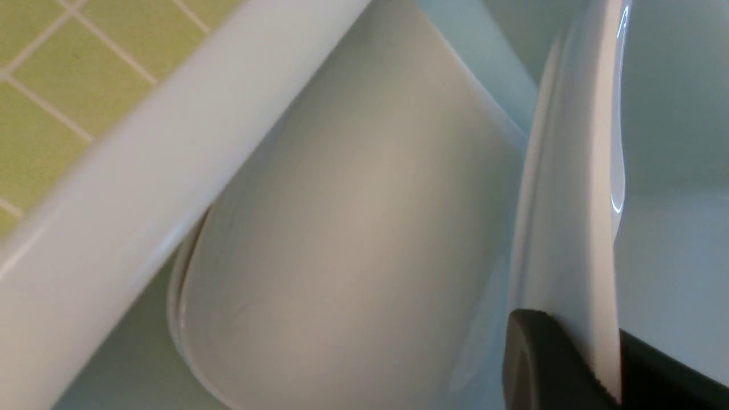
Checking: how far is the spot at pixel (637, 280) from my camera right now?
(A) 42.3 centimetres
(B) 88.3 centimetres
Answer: A
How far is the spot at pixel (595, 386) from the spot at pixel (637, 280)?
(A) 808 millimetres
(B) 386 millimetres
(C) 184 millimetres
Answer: B
